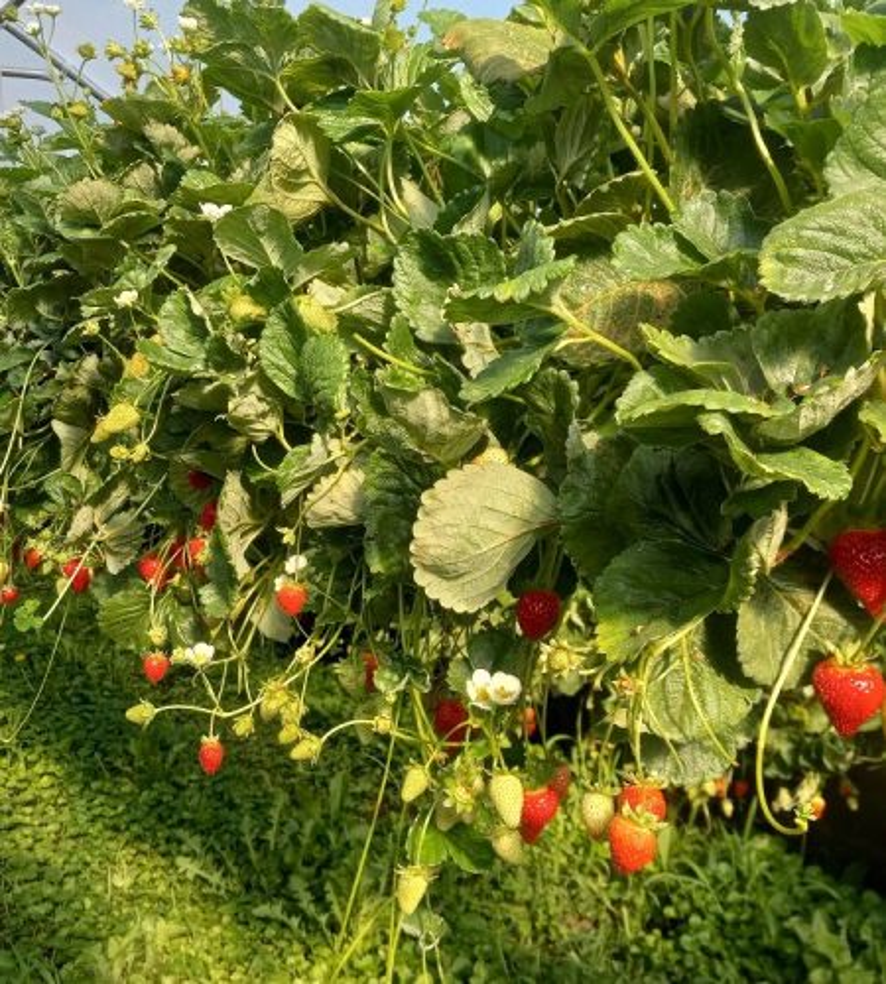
How far apart are the strawberry stem at (772, 707) and the surface at (483, 260) in real space, point to point?
(A) 97 millimeters
(B) 163 millimeters
(C) 276 millimeters
(D) 57 millimeters
C
How much distance separates the camera from the surface at (595, 254)?
(A) 594 millimeters
(B) 889 millimeters
B
Compare the plant stem at (367, 843) with the strawberry stem at (772, 707): which one is closer to the camera?
(A) the strawberry stem
(B) the plant stem
A
If you stretched a string from the strawberry leaf at (477, 532) straight to the plant stem at (367, 843), how long would it be?
(A) 261 millimeters
(B) 174 millimeters
(C) 392 millimeters
A
So how far is the surface at (658, 384) from the ripe red strawberry at (538, 813)?
(A) 324 millimeters
(B) 154 millimeters
A
Camera distance of the strawberry leaf at (477, 532)?
(A) 458 millimeters
(B) 887 millimeters
(C) 1720 millimeters
B
